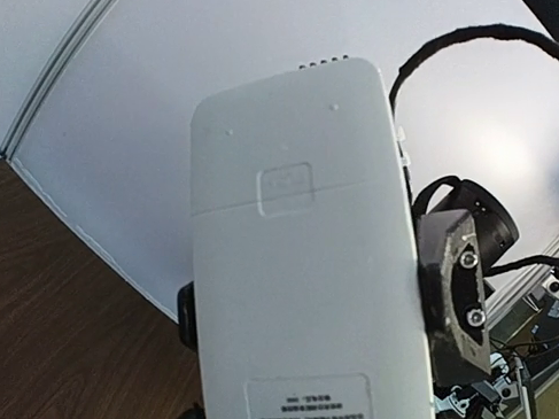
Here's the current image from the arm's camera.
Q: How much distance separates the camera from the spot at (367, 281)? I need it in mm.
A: Roughly 76mm from the viewpoint.
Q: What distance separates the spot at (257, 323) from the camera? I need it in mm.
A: Close to 81mm.
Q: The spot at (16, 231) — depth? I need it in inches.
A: Around 22.0in.
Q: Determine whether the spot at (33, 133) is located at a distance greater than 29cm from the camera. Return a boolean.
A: True
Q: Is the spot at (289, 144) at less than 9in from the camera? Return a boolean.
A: True
